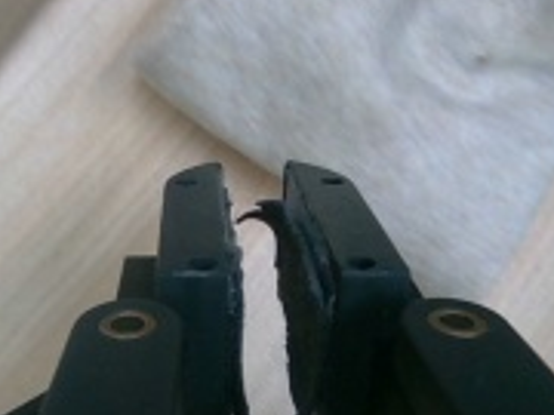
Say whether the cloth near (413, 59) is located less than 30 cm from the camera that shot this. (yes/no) yes
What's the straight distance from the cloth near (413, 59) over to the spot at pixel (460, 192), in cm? 2.8
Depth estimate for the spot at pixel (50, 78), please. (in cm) 13.9
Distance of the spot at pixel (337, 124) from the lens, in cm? 13.1
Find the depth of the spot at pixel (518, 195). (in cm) 14.3
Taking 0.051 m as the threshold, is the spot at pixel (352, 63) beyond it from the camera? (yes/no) yes
